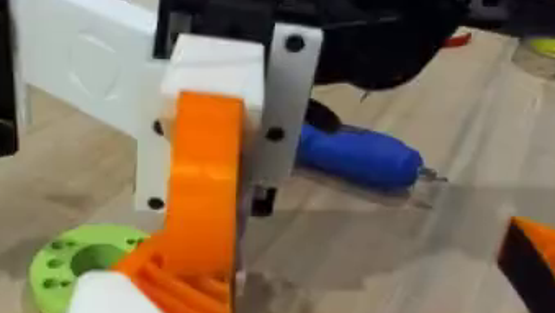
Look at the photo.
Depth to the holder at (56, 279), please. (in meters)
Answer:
0.362 m
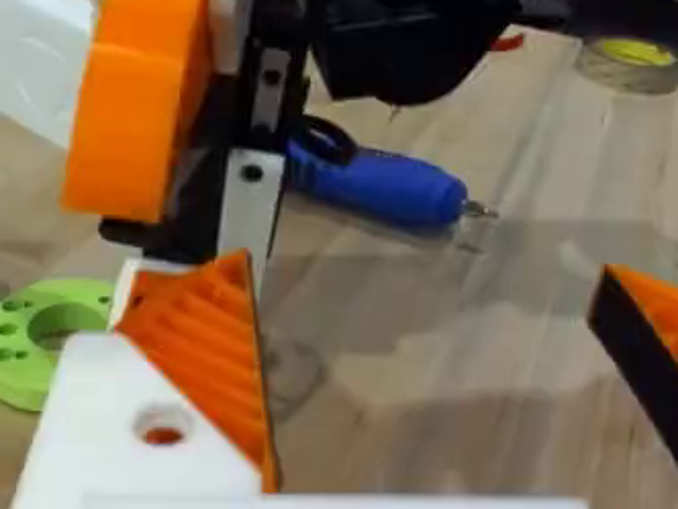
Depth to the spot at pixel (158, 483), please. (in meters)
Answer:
0.095 m
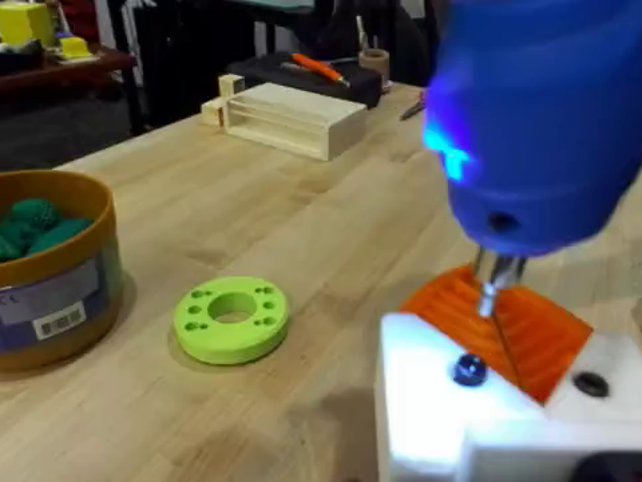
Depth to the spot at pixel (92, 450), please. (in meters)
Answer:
0.311 m
